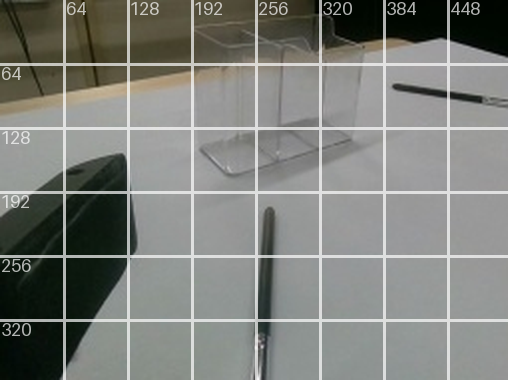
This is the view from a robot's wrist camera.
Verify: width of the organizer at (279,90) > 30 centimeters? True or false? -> false
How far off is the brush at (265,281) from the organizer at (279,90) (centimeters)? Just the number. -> 13.6
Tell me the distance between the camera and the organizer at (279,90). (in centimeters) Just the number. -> 30.8
